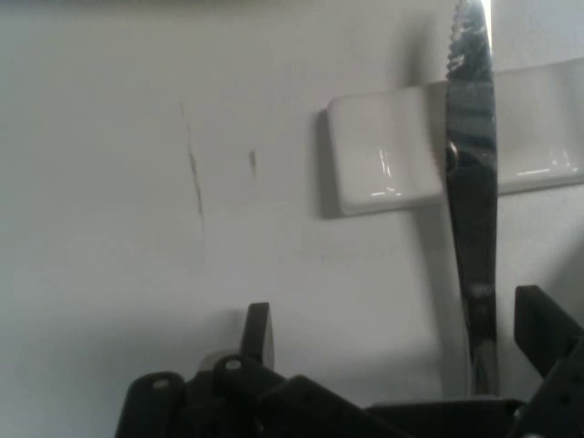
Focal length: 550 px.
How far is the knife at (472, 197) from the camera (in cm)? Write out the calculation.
True span ≈ 1.6 cm
Opposite edges: (448, 197), (496, 197)
Span in pixels = 496 - 448 = 48 px
Depth = focal length × true span / span in pixels = 550 × 1.6 / 48 = 18.3 cm
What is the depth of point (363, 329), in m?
0.210
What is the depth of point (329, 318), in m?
0.211
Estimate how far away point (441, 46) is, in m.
0.216
